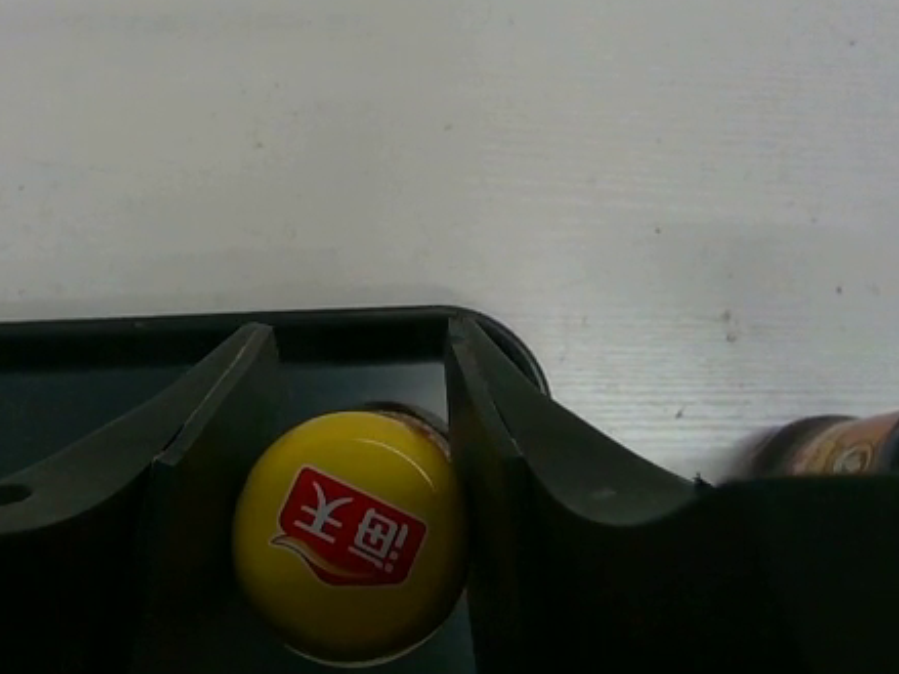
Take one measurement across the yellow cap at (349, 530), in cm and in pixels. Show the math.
Actual size ≈ 3.1 cm
Endpoints: (349, 410), (349, 662)
Size in pixels = 662 - 410 = 252 px
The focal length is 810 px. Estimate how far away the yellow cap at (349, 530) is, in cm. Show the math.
Depth = focal length * actual size / size in pixels = 810 * 3.1 / 252 = 10.0 cm
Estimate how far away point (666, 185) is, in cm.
32.2
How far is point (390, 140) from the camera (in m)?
0.335
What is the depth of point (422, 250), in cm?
31.9
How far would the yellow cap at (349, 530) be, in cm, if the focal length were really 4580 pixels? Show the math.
Depth = focal length * actual size / size in pixels = 4580 * 3.1 / 252 = 56.3 cm
